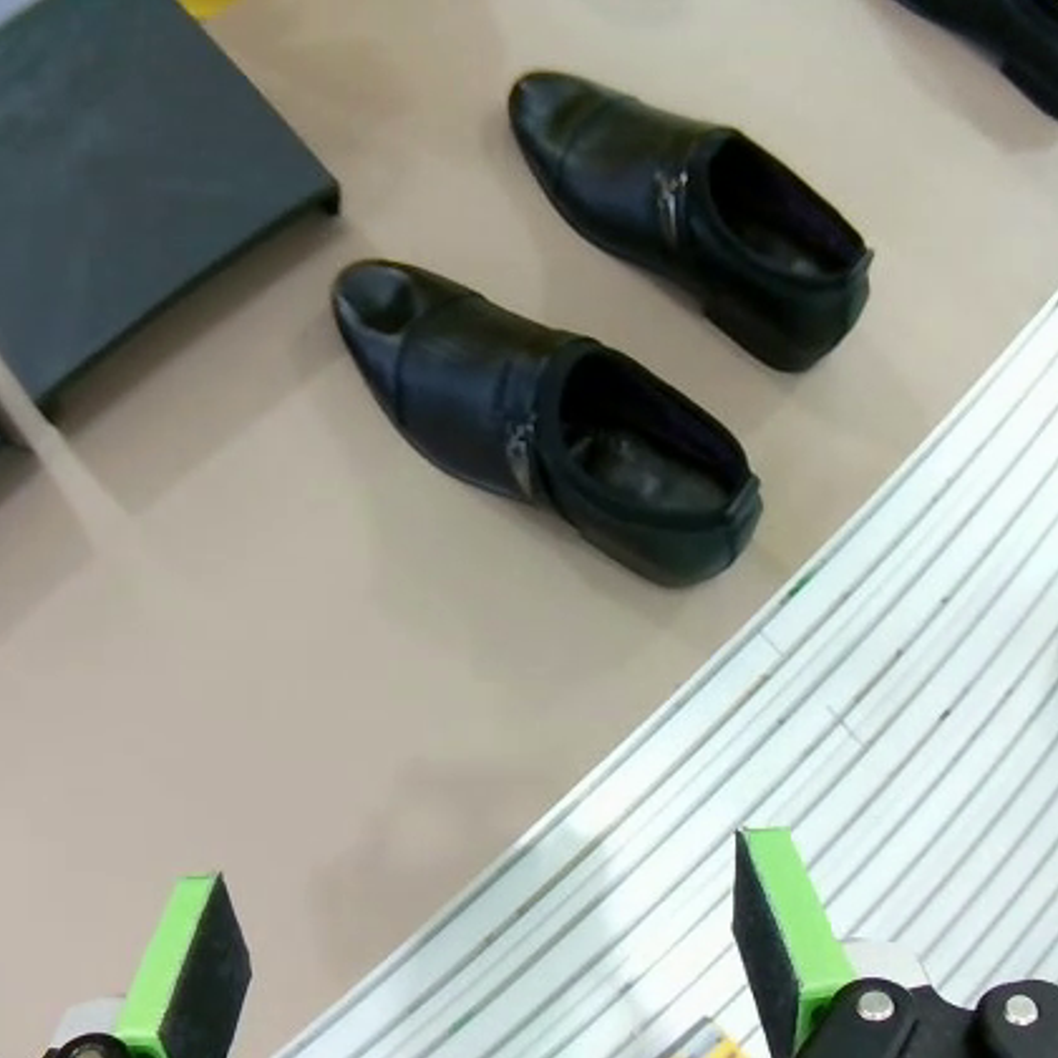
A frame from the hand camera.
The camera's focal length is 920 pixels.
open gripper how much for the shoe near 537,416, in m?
About 0.092m
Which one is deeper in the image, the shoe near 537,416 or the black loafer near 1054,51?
The black loafer
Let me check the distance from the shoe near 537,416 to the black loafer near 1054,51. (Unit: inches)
About 22.2in
